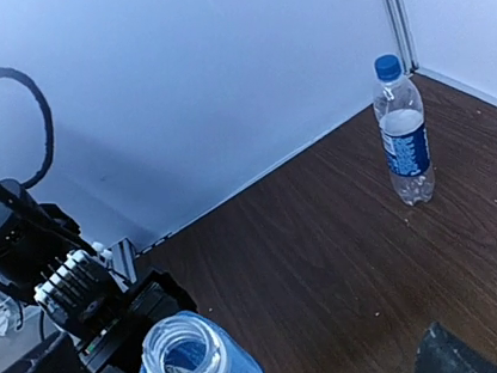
Q: Tell me: which way should the gripper move sideways to line up with the blue cap at pixel (386, 65), left or right? Answer in JSON.
A: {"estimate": "right"}
Q: Will moving the gripper forward by 300 mm undershoot the blue cap at pixel (386, 65) at the fingertips? Answer in JSON.
A: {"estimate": true}
